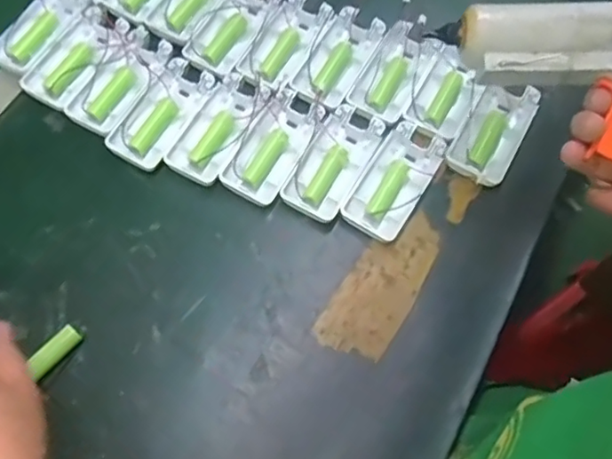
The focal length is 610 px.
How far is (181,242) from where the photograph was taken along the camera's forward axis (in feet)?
1.475

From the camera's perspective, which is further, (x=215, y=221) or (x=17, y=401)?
(x=215, y=221)

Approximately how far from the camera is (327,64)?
0.511m

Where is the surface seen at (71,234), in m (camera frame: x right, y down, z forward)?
(-0.172, 0.004, 0.446)

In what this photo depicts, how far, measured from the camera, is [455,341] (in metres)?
0.432

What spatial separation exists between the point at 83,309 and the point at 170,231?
0.082 meters

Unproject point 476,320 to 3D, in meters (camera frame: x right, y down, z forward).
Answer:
(0.121, 0.064, 0.437)

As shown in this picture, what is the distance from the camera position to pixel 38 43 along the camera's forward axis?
50.0 centimetres

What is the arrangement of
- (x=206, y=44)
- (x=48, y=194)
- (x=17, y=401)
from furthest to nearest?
(x=206, y=44) → (x=48, y=194) → (x=17, y=401)

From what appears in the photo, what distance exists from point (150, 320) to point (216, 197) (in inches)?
4.07

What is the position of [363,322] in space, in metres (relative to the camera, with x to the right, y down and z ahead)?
(0.041, 0.066, 0.434)

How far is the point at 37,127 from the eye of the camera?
482mm

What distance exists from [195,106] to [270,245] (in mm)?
130

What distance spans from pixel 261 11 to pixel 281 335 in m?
0.282

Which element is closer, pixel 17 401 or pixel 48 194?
pixel 17 401

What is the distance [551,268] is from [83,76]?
0.942 m

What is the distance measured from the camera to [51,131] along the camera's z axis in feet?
1.574

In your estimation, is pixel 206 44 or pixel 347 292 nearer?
pixel 347 292

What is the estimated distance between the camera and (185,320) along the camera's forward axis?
0.427 metres

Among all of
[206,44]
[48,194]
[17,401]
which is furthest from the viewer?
[206,44]

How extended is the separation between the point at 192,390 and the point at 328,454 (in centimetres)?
9.8

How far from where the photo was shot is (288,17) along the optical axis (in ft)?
1.715

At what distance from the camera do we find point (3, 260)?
433 mm
